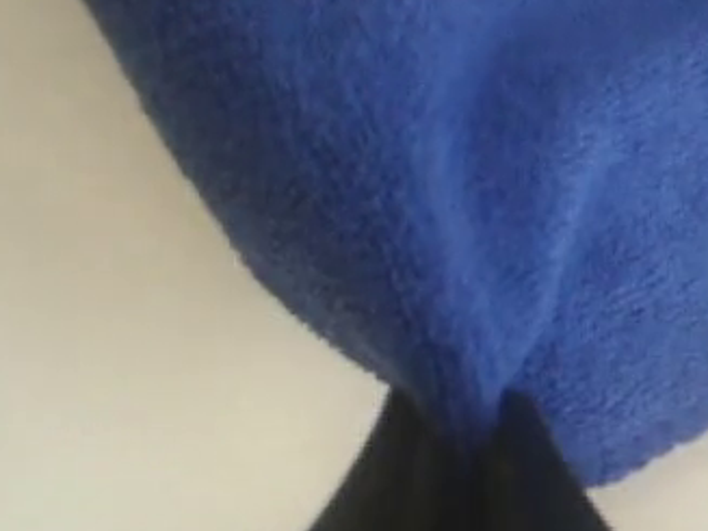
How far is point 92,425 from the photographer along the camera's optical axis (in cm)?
16.6

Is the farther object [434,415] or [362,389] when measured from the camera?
[362,389]

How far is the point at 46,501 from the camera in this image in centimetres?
16.7

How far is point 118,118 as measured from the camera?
0.16 m

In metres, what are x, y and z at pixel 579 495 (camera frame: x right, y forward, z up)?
(0.020, 0.094, -0.020)

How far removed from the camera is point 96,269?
0.16 metres

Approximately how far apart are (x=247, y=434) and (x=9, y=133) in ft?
0.18

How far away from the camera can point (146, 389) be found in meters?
0.17

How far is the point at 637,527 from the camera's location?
17.6cm

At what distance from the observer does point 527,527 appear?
0.09m

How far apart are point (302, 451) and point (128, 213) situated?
4.5cm

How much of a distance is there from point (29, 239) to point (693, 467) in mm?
111

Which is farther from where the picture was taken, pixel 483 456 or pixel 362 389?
pixel 362 389

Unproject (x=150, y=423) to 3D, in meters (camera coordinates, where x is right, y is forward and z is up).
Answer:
(-0.030, 0.166, -0.023)

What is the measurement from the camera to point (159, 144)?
16.1cm

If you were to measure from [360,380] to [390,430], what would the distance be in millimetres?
63

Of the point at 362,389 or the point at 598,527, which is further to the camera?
the point at 362,389

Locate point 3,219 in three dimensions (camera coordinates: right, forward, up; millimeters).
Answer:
(-50, 160, 7)

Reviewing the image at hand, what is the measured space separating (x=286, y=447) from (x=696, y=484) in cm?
6.8

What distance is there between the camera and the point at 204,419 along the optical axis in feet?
0.55
